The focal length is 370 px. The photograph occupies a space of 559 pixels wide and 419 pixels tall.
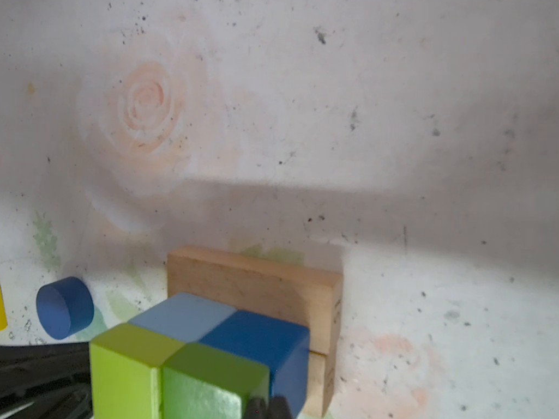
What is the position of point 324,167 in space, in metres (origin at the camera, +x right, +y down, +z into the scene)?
(0.017, -0.015, 0.138)

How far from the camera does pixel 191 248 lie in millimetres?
163

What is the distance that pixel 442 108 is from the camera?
0.120 metres

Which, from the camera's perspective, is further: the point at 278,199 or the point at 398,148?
the point at 278,199

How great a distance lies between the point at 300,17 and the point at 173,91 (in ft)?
0.211

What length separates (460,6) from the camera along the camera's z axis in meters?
0.114

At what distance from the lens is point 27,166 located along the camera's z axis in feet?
0.704

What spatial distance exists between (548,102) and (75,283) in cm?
22.6

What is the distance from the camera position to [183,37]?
0.514 ft

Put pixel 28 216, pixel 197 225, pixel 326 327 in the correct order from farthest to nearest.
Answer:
pixel 28 216 > pixel 197 225 > pixel 326 327

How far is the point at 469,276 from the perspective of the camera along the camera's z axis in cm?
12.3

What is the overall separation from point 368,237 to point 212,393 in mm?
72

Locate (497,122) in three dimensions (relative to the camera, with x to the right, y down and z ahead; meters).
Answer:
(0.066, -0.025, 0.114)

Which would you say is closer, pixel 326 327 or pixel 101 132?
pixel 326 327

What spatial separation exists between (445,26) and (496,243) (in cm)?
6.6

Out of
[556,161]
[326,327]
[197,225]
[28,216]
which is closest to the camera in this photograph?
[556,161]

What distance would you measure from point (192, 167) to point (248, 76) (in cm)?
4.5

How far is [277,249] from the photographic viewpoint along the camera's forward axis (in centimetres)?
15.2

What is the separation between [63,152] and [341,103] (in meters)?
0.157

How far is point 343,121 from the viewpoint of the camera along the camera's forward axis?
0.133 metres

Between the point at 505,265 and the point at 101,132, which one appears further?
the point at 101,132

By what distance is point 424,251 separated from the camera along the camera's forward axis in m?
0.128

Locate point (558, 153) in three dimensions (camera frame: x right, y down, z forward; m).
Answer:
(0.080, -0.015, 0.109)
